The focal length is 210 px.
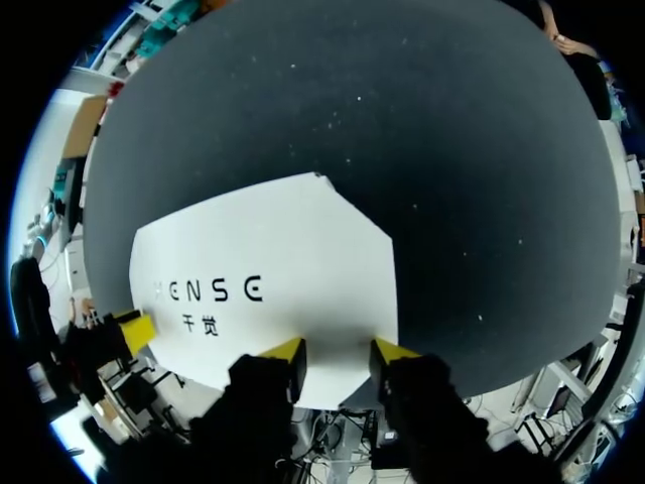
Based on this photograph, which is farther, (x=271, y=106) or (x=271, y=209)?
(x=271, y=106)

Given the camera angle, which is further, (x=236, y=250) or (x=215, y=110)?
(x=215, y=110)

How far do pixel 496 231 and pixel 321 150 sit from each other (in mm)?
150

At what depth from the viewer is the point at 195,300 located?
0.416 ft

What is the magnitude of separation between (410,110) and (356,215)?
108 mm

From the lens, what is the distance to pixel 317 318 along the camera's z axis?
113 mm

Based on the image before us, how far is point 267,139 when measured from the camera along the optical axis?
0.487 feet

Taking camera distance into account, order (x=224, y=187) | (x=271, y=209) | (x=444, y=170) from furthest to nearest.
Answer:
(x=224, y=187) → (x=444, y=170) → (x=271, y=209)

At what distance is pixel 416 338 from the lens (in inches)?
5.96

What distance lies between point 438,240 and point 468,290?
0.047 m

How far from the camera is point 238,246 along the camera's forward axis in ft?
0.379

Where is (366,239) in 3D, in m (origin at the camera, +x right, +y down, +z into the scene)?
(0.015, -0.010, 0.107)

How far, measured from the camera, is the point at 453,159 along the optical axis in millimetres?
130

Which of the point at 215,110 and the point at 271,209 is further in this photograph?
the point at 215,110

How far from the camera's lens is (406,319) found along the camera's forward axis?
0.493 feet

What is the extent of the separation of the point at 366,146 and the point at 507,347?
0.220m

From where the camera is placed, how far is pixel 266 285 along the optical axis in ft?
0.378

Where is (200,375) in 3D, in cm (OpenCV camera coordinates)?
(-12.4, 10.5, 13.9)

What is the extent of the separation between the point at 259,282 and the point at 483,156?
0.188 meters

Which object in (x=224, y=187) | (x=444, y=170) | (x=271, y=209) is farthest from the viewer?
(x=224, y=187)

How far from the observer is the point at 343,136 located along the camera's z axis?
140 millimetres

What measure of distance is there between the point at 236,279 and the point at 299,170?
9.1 cm

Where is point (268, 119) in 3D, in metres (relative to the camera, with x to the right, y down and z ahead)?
(-0.059, -0.120, 0.146)
